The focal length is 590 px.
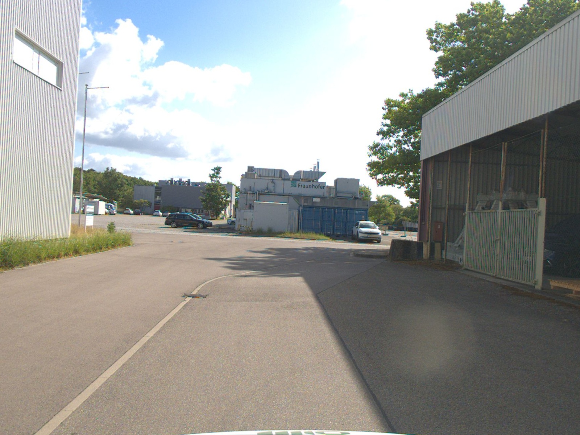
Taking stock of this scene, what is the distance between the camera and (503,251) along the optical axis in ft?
53.0

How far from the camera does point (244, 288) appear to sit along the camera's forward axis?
13170mm

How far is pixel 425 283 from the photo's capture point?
48.2 feet

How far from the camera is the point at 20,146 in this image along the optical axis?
1872cm

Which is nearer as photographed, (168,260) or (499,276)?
(499,276)

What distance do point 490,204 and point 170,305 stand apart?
531 inches

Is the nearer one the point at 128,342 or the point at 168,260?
the point at 128,342

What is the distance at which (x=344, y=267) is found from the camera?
19084mm

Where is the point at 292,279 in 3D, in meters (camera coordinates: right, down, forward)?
(0.06, 1.50, 14.98)

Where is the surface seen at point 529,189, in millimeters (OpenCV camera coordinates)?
(9815, -1085, 24328)

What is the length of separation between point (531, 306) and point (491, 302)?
0.71m

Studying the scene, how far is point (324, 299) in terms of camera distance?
1125 cm

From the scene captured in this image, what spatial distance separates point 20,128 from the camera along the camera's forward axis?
1864 centimetres

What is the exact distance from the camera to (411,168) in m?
32.3

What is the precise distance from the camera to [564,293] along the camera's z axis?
12.7 meters

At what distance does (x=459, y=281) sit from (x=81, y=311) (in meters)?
10.1

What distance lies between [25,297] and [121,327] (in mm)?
2885

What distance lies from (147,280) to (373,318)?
6.33 meters

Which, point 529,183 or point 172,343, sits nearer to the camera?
point 172,343

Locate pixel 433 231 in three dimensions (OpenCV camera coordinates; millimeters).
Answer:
(5879, 537, 24186)

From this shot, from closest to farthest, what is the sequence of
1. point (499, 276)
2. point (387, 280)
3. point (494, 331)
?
point (494, 331), point (387, 280), point (499, 276)

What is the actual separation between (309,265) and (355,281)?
516 cm

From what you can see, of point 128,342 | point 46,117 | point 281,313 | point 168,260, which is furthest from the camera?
point 46,117
